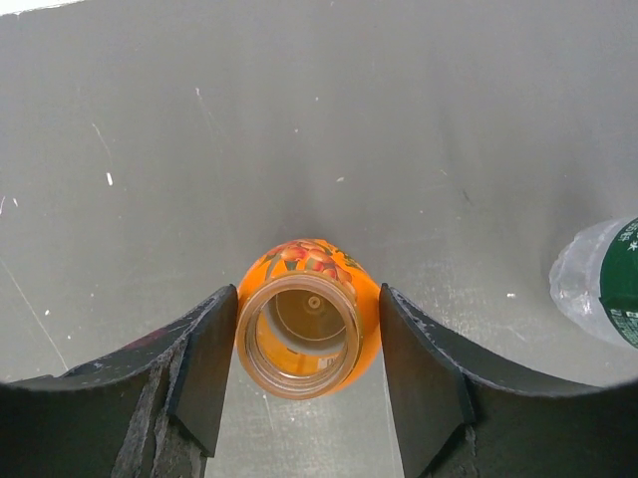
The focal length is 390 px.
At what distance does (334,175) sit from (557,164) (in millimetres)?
132

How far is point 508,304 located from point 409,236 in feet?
0.228

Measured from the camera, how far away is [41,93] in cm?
24.6

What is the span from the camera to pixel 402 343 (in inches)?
4.43

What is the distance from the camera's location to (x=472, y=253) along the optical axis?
0.228 metres

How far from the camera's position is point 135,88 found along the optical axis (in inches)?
9.59

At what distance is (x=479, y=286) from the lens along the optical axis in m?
0.227

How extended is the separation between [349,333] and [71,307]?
18.9 centimetres

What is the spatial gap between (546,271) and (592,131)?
3.47 inches

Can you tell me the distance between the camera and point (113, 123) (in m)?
0.243

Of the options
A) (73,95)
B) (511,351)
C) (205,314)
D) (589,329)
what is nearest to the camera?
(205,314)

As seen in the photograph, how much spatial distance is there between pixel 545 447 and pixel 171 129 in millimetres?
245

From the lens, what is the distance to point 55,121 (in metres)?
0.244

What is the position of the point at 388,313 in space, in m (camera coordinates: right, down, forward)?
(0.024, 0.024, 0.133)

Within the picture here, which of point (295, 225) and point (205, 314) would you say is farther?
point (295, 225)

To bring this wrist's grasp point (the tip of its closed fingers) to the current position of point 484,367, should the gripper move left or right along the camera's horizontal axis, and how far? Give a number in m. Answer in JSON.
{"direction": "right", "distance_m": 0.037}

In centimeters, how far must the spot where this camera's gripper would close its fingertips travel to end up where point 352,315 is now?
1.9

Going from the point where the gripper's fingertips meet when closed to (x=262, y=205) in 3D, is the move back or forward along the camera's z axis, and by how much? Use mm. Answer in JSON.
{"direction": "forward", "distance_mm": 86}

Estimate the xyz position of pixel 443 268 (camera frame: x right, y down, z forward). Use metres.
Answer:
(0.073, 0.015, 0.228)

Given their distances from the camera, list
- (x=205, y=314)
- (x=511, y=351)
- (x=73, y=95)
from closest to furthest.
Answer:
(x=205, y=314), (x=511, y=351), (x=73, y=95)

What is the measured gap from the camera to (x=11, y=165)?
0.244 metres

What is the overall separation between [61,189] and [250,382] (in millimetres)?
168

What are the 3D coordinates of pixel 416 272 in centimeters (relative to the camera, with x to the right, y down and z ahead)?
(5.7, 1.8, 22.9)

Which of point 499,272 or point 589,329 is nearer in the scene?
point 589,329

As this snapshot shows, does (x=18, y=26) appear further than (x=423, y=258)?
Yes

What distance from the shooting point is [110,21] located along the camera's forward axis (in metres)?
0.247

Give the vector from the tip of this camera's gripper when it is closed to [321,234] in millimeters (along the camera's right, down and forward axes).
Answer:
(5, -25, 83)
